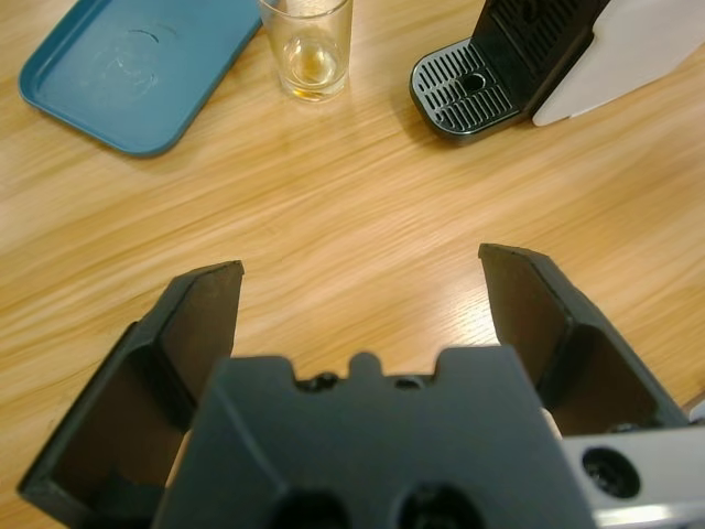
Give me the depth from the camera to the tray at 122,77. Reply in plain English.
Maybe 29.6 centimeters.
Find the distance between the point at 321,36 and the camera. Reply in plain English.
It's 23.8 centimeters away.
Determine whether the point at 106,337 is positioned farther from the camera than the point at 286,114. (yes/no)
no
